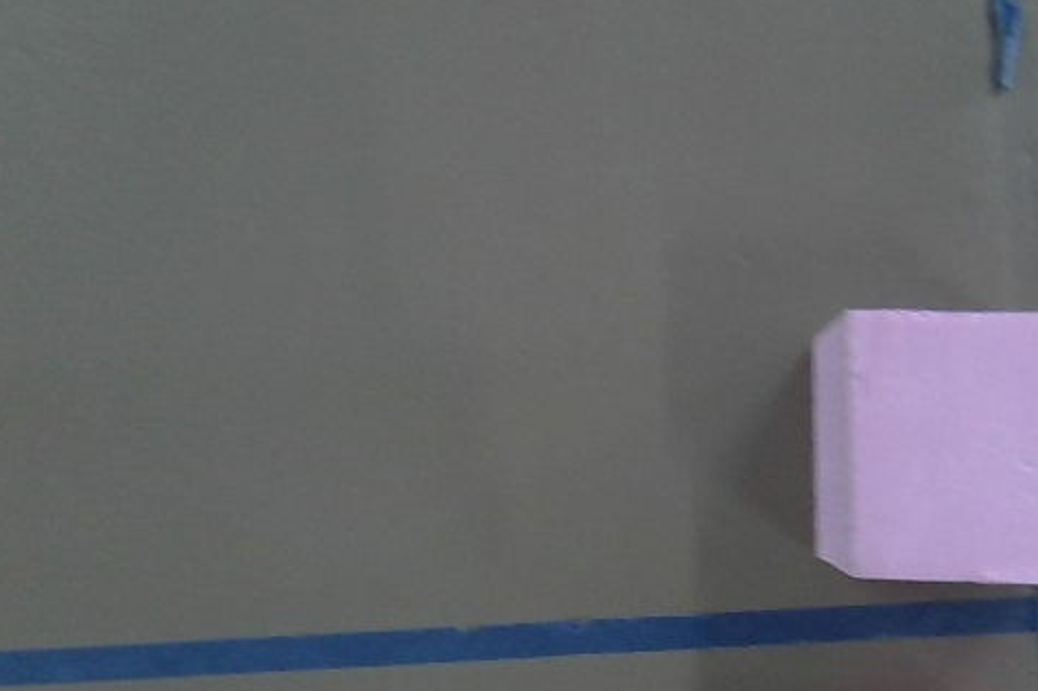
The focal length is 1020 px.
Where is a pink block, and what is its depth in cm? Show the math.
Location: (973, 431)
Edges: (974, 313), (974, 580)
Size in the image = 580 - 313 = 267 px
Real size ~ 6.0 cm
Depth = focal length * real size / size in the image = 1020 * 6.0 / 267 = 22.9 cm
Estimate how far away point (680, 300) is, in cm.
28.8
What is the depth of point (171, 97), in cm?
29.0
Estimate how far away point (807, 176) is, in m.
0.289
